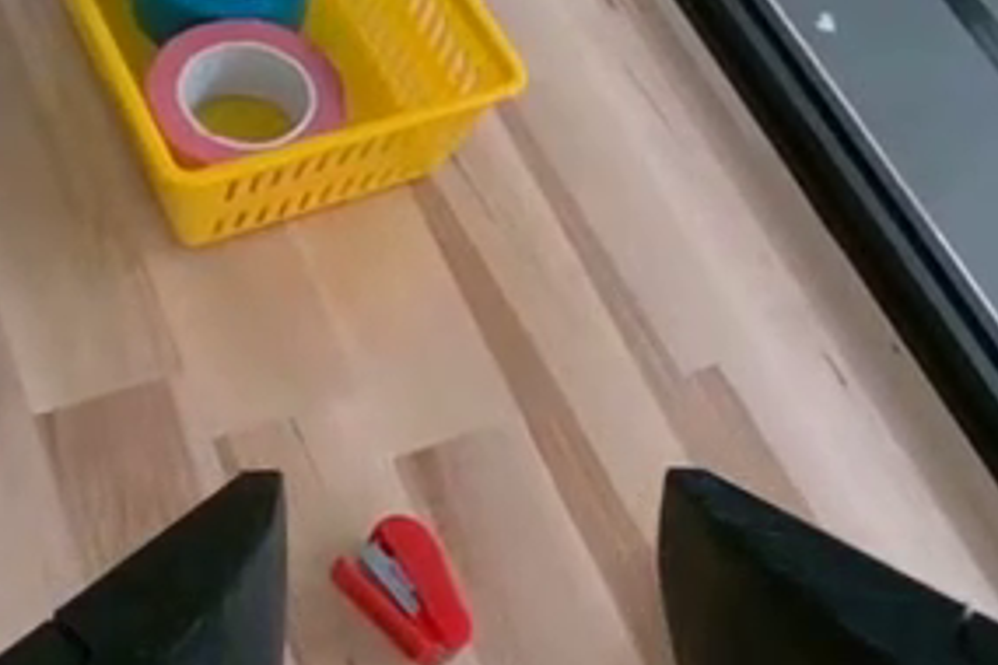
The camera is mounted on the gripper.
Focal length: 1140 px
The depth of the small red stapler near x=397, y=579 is 0.297 metres.
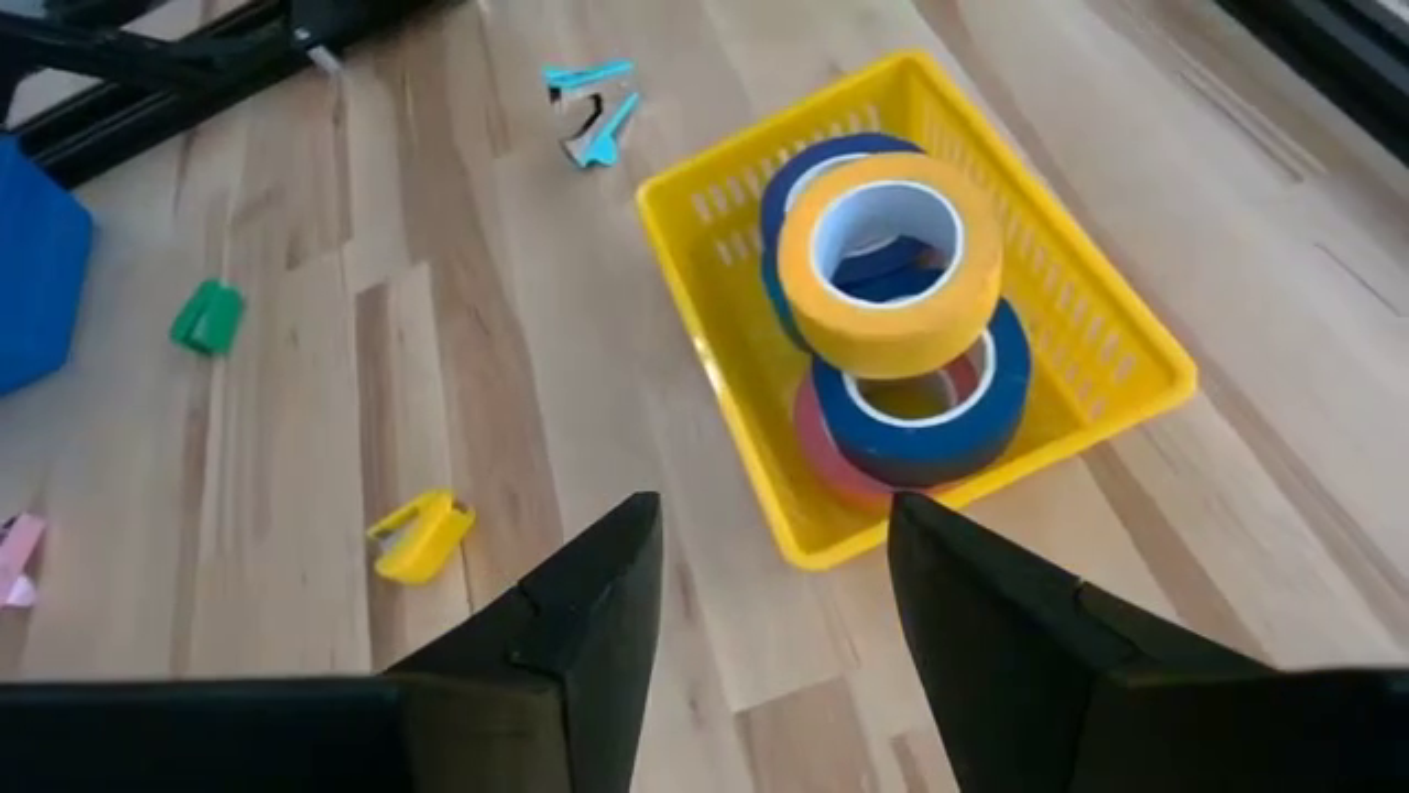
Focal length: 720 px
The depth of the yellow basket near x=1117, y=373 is 0.200 metres.
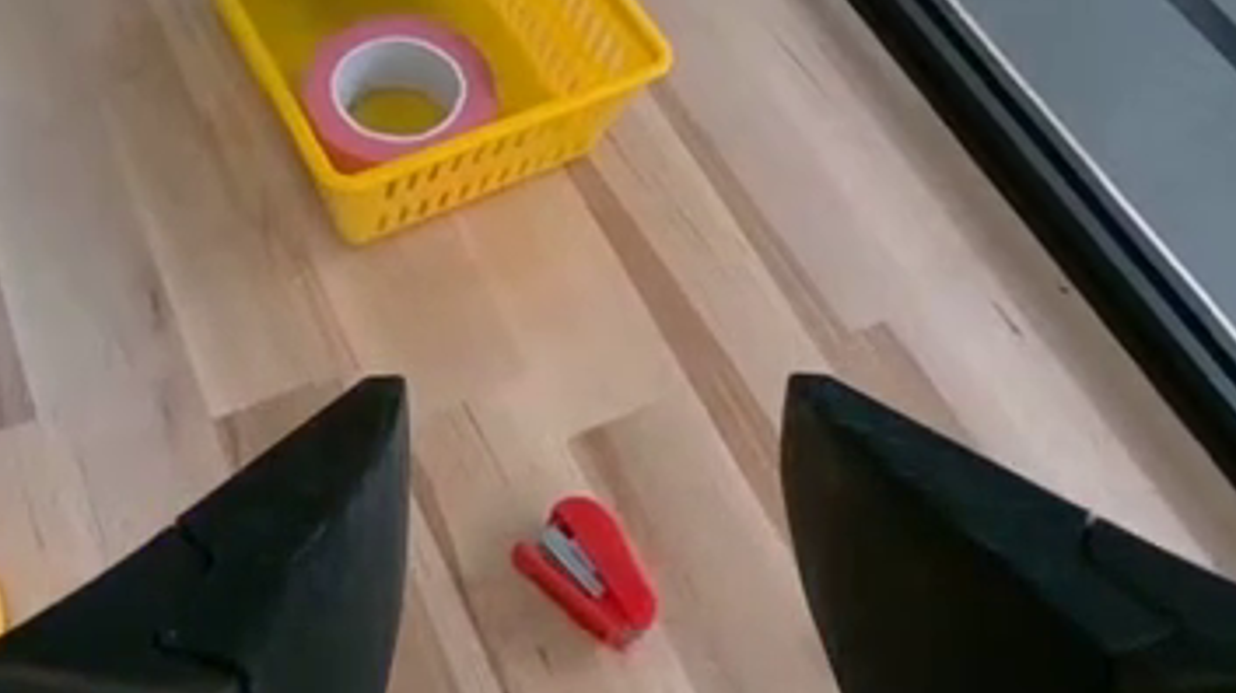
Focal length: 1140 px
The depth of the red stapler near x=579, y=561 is 0.298 metres.
